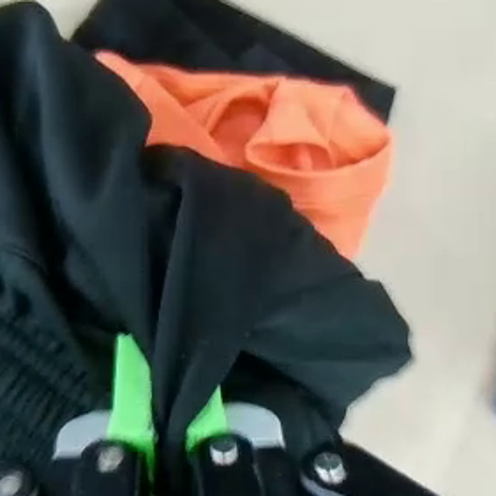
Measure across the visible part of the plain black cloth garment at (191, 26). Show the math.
True span ≈ 16.5 cm
Edge pixels: (98, 2), (356, 69)
Apparent span = √((356 − 98)² + (69 − 2)²) = 267 px
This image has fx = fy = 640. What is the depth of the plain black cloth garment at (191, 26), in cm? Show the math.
Distance from the camera = focal length × true span / apparent span = 640 × 16.5 / 267 = 39.6 cm
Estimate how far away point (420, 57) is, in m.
0.404
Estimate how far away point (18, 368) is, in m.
0.159
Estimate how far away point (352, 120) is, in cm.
33.7
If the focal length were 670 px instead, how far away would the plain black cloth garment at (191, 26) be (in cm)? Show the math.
Distance from the camera = focal length × true span / apparent span = 670 × 16.5 / 267 = 41.4 cm
